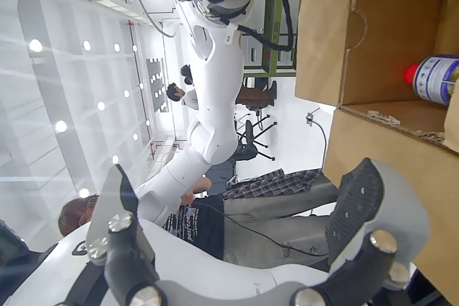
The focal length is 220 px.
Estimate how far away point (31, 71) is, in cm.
393.3
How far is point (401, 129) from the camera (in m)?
0.24
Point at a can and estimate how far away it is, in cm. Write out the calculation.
Pixel: (437, 77)
Opposite edges: (422, 99), (441, 54)
Apparent size = sqrt((441 - 422)^2 + (99 - 54)^2) = 49 px
Physical size ≈ 6.0 cm
Depth = focal length * physical size / apparent size = 220 * 6.0 / 49 = 26.9 cm
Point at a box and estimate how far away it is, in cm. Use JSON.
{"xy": [387, 35], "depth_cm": 30.9}
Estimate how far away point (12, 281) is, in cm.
35.2
